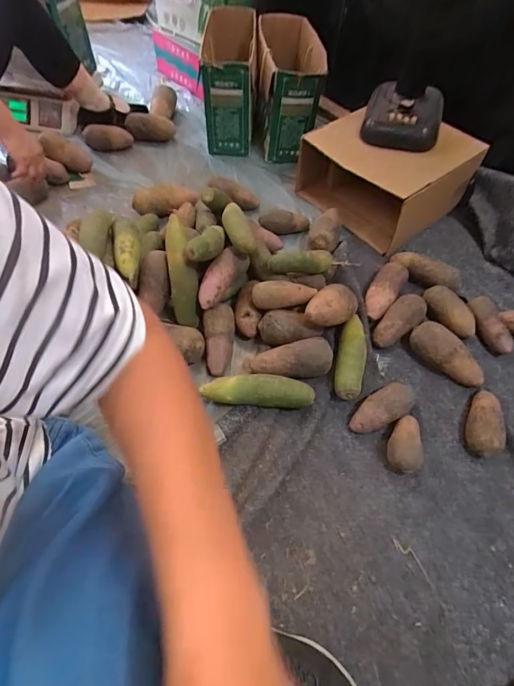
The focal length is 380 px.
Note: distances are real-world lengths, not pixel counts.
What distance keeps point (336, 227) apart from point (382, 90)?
405 mm

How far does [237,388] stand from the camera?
70.0 centimetres

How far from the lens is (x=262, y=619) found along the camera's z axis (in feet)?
0.563

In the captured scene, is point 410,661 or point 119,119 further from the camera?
point 119,119

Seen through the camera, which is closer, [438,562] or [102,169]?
[438,562]

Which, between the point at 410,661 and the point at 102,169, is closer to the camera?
the point at 410,661

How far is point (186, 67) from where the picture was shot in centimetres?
143.1

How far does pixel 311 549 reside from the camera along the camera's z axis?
0.615m

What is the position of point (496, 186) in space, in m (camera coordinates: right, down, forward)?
(0.646, -0.420, 1.015)

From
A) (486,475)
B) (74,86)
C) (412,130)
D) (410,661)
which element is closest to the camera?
(410,661)

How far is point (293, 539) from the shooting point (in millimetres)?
623

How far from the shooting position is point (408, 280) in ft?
3.137

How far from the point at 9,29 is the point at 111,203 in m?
0.565

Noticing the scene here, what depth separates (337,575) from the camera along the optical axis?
59.5cm

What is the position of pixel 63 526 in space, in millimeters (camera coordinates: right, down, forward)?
(-139, 132, 270)

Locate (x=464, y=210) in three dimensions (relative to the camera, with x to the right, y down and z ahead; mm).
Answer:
(611, -390, 1111)

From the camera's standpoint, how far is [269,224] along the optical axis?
1.003 m

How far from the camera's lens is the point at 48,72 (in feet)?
3.709

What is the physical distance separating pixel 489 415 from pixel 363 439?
237 mm

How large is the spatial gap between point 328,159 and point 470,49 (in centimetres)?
55.7

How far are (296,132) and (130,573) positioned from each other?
1231mm

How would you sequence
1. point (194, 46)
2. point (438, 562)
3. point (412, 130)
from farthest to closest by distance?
point (194, 46) > point (412, 130) > point (438, 562)

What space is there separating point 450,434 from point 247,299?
493 mm
